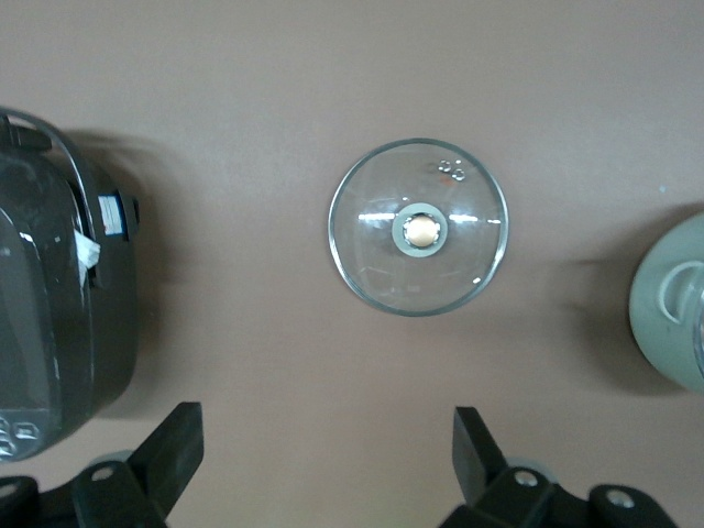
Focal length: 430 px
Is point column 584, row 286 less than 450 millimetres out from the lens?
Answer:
No
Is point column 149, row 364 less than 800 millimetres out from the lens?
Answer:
Yes
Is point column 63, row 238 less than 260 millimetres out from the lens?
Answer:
No
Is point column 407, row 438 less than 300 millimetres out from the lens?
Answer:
No
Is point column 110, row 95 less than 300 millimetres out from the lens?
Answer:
No
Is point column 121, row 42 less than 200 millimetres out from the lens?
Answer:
No
